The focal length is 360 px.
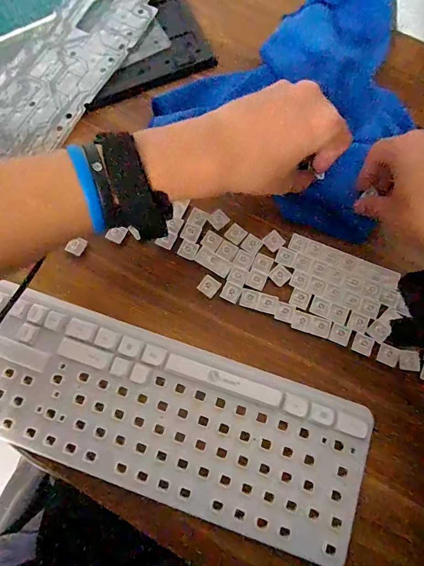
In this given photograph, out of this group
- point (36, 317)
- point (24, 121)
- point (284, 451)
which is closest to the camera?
point (284, 451)

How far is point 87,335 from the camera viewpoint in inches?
13.08

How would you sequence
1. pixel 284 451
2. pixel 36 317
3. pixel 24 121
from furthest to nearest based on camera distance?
pixel 24 121 > pixel 36 317 > pixel 284 451

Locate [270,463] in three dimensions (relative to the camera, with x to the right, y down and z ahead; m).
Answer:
(0.050, 0.154, 0.305)

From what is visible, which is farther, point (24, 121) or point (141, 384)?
point (24, 121)

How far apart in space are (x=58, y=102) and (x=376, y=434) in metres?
0.465

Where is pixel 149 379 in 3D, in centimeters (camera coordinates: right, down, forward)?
(-5.7, 8.8, 32.4)

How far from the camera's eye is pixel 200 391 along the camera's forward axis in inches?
12.65

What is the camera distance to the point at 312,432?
31.1 cm

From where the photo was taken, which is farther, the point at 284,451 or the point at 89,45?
the point at 89,45

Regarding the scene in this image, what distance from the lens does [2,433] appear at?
319mm

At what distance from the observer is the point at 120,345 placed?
0.327m

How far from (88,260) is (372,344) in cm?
28.9

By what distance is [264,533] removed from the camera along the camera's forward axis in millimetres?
291

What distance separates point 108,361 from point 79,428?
62 millimetres

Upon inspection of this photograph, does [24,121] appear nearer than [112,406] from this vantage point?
No

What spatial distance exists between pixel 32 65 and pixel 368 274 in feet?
1.434

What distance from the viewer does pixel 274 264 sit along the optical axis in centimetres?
35.4

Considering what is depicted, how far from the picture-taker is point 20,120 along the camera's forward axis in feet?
1.284

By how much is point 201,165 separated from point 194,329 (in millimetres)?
161

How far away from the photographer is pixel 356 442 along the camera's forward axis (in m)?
0.306

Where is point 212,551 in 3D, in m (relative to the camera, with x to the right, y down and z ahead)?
(0.000, 0.239, 0.318)

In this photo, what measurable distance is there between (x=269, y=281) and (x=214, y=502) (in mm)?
199
